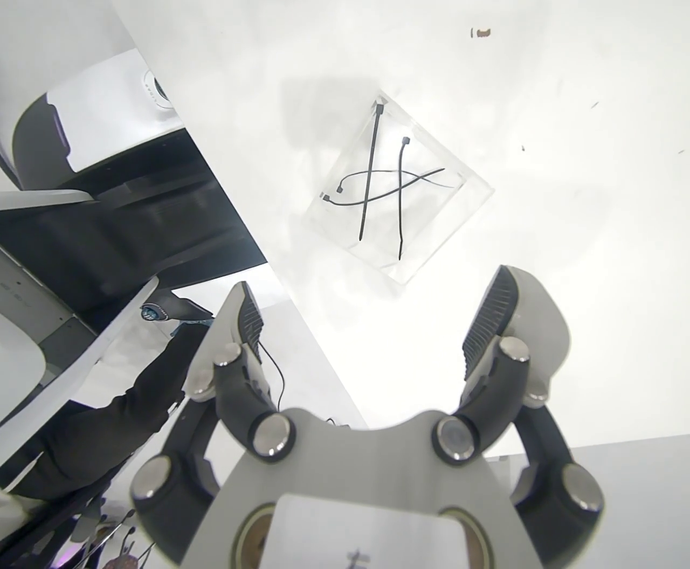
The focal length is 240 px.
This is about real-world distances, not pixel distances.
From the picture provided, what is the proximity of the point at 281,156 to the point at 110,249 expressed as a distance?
52.7 cm

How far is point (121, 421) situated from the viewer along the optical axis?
732 mm

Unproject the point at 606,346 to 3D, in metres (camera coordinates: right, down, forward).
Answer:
(0.261, 0.087, 0.261)

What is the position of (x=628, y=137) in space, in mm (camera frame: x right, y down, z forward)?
(186, -91, 170)

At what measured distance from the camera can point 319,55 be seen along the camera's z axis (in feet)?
0.52

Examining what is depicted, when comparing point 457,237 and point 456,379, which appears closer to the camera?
point 457,237

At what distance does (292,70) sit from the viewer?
6.41 inches

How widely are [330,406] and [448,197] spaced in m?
1.55

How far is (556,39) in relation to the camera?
14.8 centimetres

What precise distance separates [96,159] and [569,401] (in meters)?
0.92

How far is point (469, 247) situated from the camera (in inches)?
8.57

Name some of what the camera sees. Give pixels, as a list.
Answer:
- shallow clear tray (474, 183)

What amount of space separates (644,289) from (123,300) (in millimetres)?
804

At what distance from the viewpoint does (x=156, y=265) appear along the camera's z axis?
1.772 ft

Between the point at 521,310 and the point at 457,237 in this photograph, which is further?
the point at 457,237

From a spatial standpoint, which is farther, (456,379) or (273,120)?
(456,379)

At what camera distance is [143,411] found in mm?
769

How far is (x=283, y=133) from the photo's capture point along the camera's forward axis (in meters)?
0.18
